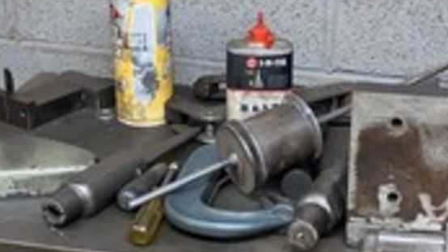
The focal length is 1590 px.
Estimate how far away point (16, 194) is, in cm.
172.7
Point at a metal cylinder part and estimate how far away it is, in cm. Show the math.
Position in the image: (107, 178)
Endpoints: (45, 217), (185, 130)
Apparent size = sqrt((185 - 45)**2 + (217 - 130)**2) = 165 px
Real size ~ 17.4 cm
Distance from the camera = focal length * real size / apparent size = 1590 * 17.4 / 165 = 167.7 cm
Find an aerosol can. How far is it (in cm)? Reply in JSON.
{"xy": [141, 40], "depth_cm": 183.4}
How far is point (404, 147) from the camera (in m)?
1.560
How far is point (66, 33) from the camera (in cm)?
207.4
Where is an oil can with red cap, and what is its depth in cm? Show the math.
Position in the image: (257, 71)
Endpoints: (246, 118), (263, 14)
Apparent size = sqrt((263 - 246)**2 + (118 - 14)**2) = 105 px
Real size ~ 11.7 cm
Distance from the camera = focal length * real size / apparent size = 1590 * 11.7 / 105 = 177.2 cm
